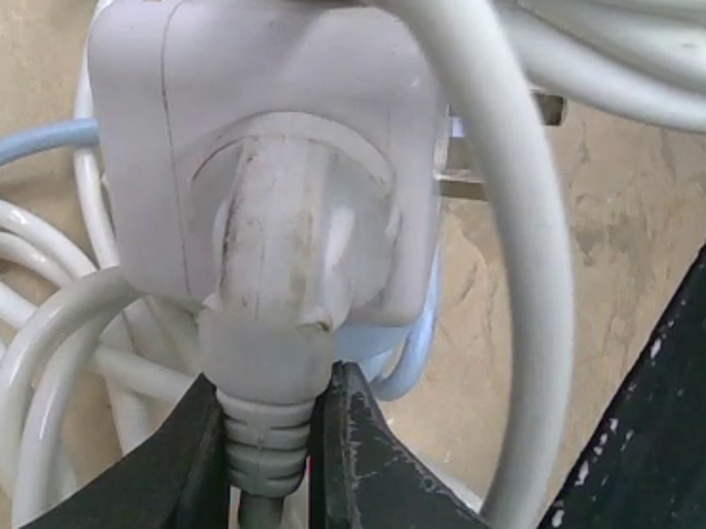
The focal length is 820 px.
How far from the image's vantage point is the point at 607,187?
1.182 ft

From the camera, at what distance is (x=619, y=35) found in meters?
0.081

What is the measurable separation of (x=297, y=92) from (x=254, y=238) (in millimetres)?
19

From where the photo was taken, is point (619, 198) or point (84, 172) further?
point (619, 198)

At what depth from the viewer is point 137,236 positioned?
11.7 centimetres

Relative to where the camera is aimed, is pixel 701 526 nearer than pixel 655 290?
Yes

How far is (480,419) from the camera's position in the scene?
29.3cm

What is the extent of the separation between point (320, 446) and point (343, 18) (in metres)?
0.057

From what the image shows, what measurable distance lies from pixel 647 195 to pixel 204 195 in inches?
11.93

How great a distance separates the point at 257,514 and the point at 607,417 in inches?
8.87

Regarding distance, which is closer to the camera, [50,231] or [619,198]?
[50,231]

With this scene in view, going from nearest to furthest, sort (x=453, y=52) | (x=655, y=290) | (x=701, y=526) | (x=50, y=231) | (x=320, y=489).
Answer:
1. (x=453, y=52)
2. (x=320, y=489)
3. (x=50, y=231)
4. (x=701, y=526)
5. (x=655, y=290)

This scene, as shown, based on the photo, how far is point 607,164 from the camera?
1.197ft

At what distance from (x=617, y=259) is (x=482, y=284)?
0.075m

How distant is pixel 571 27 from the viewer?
0.268 ft

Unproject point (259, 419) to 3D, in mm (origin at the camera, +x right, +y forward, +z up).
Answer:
(-14, 118, -22)

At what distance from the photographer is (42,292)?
0.230m

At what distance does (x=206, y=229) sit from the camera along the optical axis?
0.113m

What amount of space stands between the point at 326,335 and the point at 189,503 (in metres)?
0.031

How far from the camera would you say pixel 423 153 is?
0.107m

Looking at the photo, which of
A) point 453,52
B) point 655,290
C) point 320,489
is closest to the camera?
point 453,52

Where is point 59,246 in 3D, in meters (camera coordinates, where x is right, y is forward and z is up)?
(-0.078, 0.215, 0.005)

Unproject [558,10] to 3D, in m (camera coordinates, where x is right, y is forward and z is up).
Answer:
(0.020, 0.080, 0.025)
